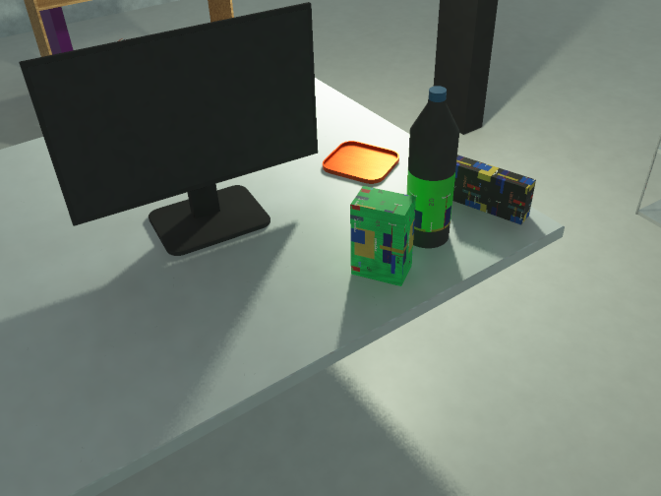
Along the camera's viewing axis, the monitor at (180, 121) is 124 cm out.
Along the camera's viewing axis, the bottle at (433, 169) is 119 cm out.
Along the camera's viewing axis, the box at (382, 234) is 116 cm out.
